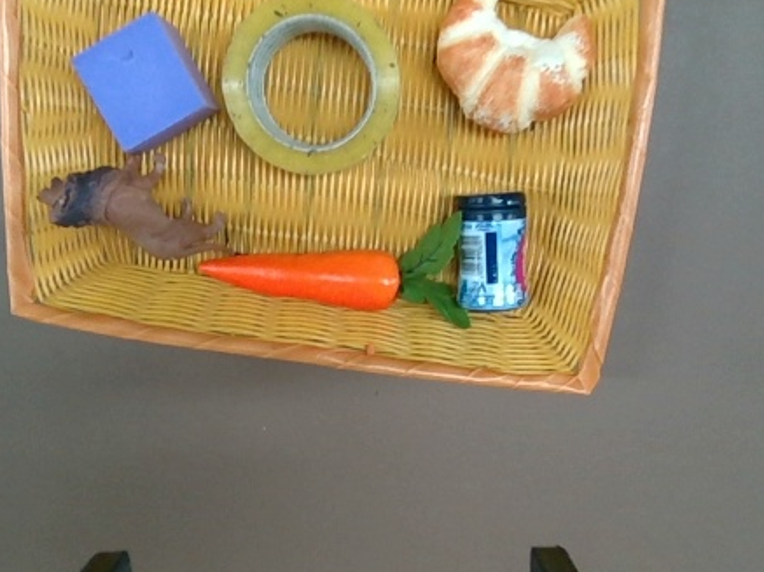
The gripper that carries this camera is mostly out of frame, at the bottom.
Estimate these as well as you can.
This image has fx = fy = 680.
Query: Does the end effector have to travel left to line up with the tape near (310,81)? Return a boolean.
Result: True
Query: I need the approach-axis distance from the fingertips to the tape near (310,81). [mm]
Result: 331 mm.
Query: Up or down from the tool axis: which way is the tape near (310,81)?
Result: Up.
